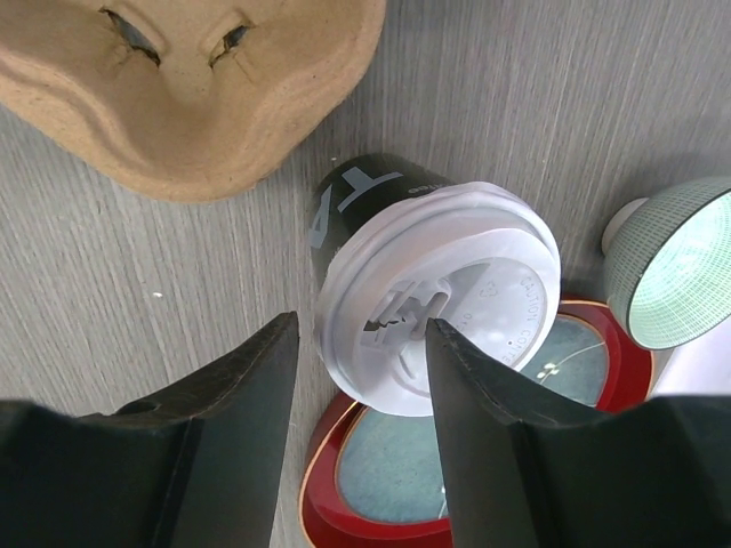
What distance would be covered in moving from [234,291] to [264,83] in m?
0.119

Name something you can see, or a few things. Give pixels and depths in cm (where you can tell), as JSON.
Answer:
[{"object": "red plate", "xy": [340, 506]}, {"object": "tabletop", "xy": [138, 297], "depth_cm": 21.5}, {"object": "cardboard carrier", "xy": [195, 93], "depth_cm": 16.3}]

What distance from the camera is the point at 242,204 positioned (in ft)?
0.681

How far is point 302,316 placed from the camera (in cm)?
25.2

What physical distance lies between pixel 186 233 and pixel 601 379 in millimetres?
302

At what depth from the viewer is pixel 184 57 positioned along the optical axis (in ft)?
0.513

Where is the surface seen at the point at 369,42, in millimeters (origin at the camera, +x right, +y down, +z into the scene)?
(1, -70, 134)

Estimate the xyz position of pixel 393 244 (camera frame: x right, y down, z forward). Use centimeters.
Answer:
(0.8, -0.9, 13.5)

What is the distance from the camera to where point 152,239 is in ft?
0.664

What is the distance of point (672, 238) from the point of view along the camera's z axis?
0.745 ft

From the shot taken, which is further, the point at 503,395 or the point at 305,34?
the point at 305,34

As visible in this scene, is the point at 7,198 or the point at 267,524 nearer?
the point at 267,524

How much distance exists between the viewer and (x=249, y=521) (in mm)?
90

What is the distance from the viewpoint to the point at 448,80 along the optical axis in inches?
8.17

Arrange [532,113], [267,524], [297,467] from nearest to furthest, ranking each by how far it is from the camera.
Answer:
[267,524], [532,113], [297,467]

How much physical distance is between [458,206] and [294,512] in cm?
31.0

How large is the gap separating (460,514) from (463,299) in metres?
0.074

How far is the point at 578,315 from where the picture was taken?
0.993ft
